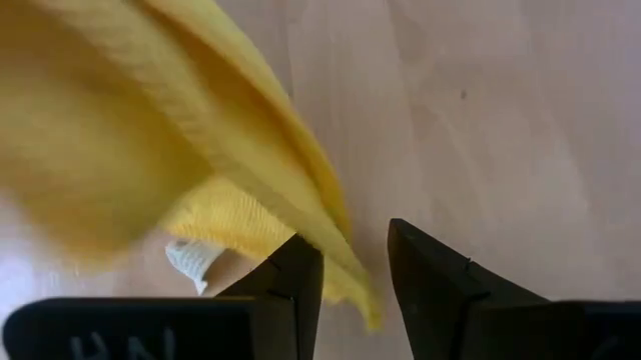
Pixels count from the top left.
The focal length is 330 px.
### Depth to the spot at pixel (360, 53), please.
14.0 cm.

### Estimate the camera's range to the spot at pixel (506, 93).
11.9 cm.

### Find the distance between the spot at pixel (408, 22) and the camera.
13.7 cm.

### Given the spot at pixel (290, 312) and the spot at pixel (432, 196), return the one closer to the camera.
The spot at pixel (290, 312).

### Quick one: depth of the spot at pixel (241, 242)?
13.2 cm.

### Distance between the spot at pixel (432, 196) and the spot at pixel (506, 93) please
4.7 cm.

